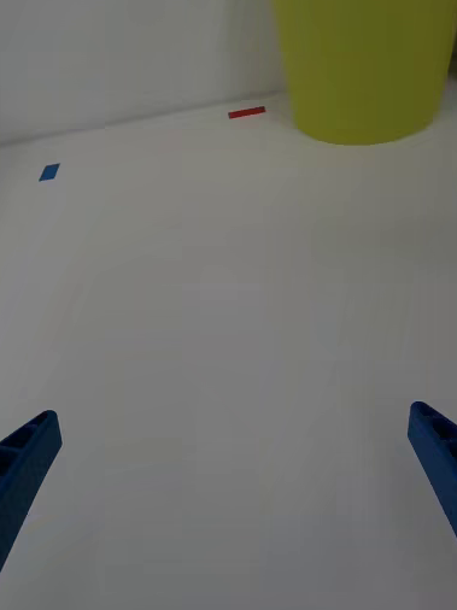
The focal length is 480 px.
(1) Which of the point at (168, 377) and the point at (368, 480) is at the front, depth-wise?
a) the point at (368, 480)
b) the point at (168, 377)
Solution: a
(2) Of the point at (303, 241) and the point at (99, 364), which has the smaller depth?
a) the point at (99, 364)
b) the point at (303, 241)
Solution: a
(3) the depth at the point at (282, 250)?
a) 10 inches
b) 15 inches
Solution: b
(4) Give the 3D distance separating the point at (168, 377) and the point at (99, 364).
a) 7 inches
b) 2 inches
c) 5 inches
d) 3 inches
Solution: b
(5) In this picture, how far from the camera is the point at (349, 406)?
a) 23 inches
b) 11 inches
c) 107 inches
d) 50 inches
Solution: b
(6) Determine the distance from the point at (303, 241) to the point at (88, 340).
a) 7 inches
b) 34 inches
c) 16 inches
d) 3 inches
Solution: a
